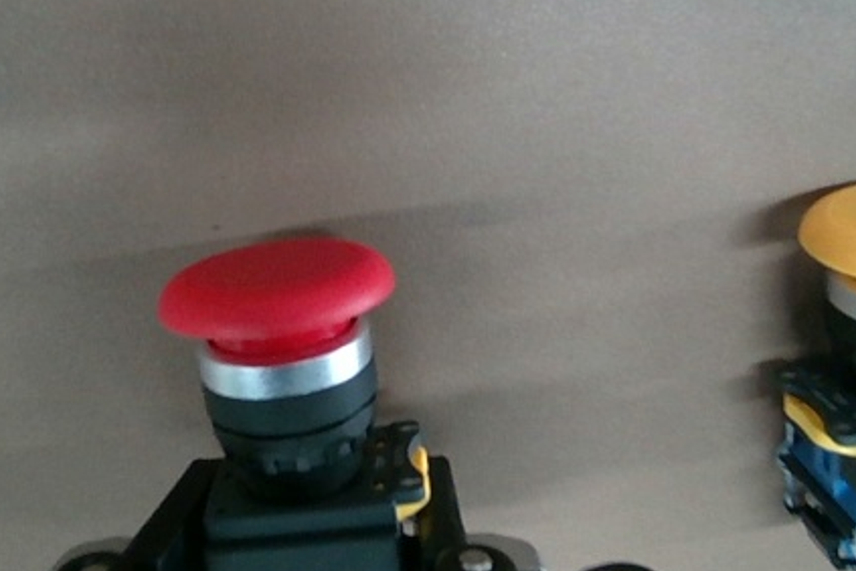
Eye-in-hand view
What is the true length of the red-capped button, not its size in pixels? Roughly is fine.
36 mm

